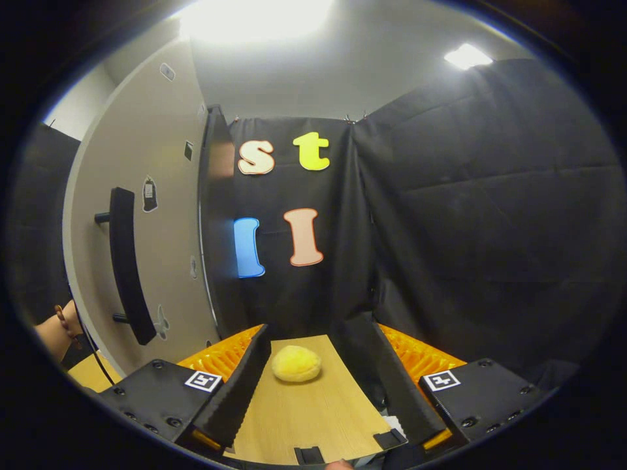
**Which has the lower depth value, point (454, 175) or point (177, 179)? Use a full sentence.**
Of point (454, 175) and point (177, 179), the one in front from the camera's view is point (177, 179).

**Judging from the image, how far is point (177, 179) from point (454, 175)? Report lengths in millimetres. A rough figure will do. Use a full sentence.**
The distance of point (177, 179) from point (454, 175) is about 705 mm.

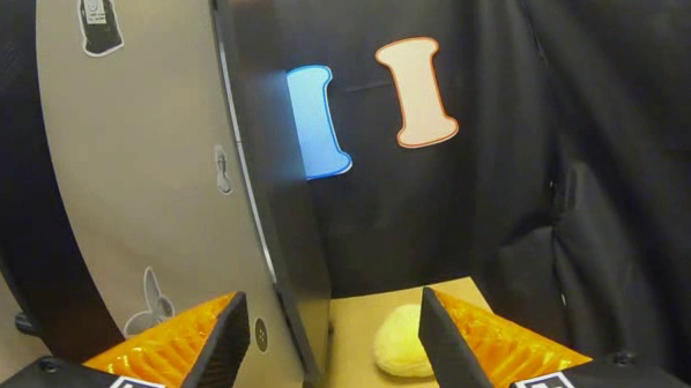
**Which has the lower depth value, point (524, 69) or point (243, 106)? Use a full sentence.**
Of point (524, 69) and point (243, 106), the one in front from the camera's view is point (243, 106).

**Judging from the image, how far is point (524, 69) from point (269, 325)? Report lengths in millimetres. A rough figure will do. Use a full sentence.**
The distance of point (524, 69) from point (269, 325) is about 740 mm.

